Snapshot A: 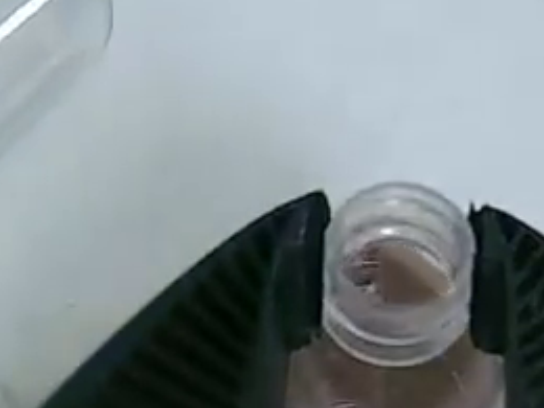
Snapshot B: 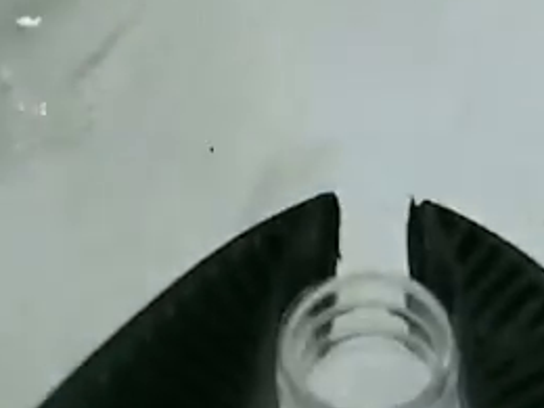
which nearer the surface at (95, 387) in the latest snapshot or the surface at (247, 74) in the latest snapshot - The surface at (95, 387) in the latest snapshot.
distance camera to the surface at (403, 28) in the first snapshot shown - 0.28 meters.
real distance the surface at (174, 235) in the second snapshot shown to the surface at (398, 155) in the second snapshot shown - 0.05 meters.
